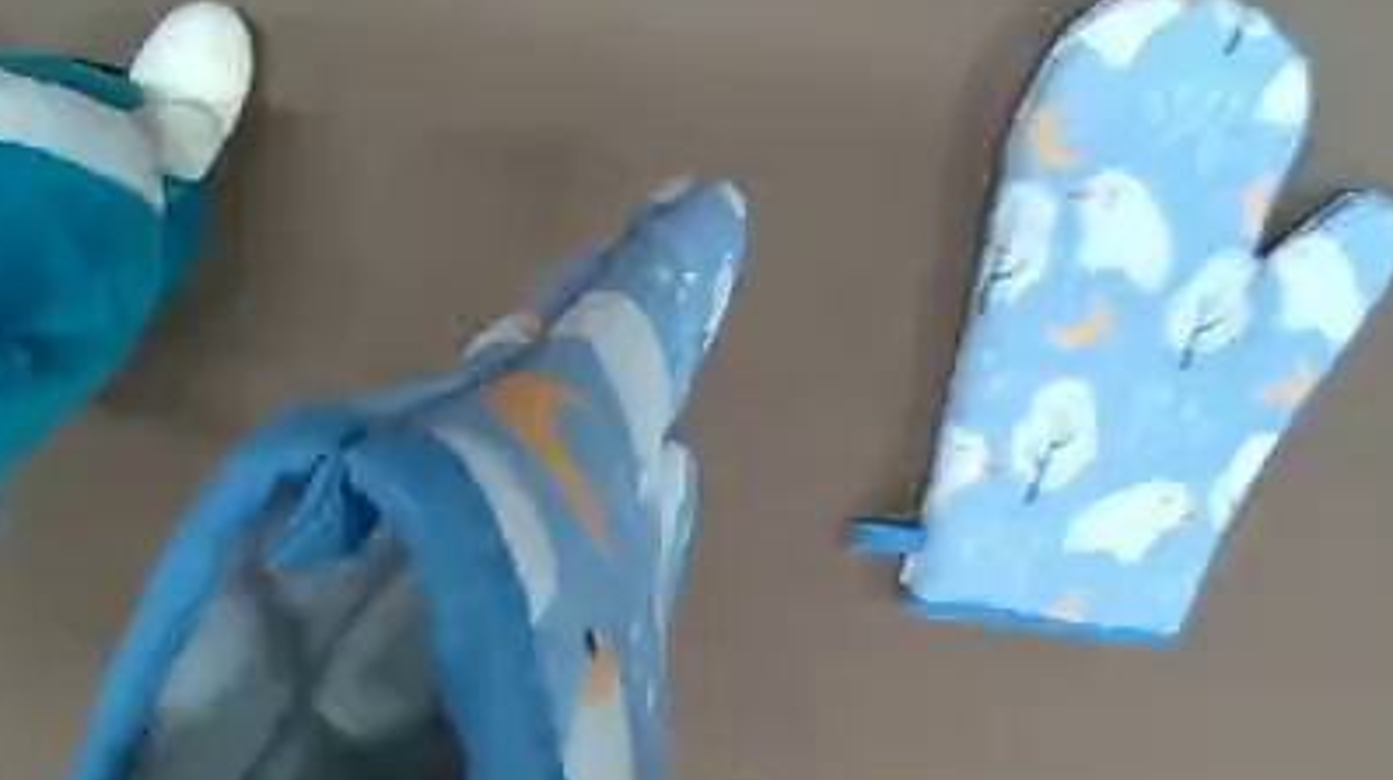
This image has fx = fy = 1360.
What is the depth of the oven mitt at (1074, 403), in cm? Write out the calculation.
Real span ~ 25.4 cm
Edge pixels: (945, 614), (1294, 48)
Span in pixels = sqrt((1294 - 945)**2 + (614 - 48)**2) = 665 px
Depth = focal length * real span / span in pixels = 1360 * 25.4 / 665 = 51.9 cm
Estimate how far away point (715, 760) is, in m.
0.606
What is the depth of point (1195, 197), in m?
0.502
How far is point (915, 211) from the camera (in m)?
0.510
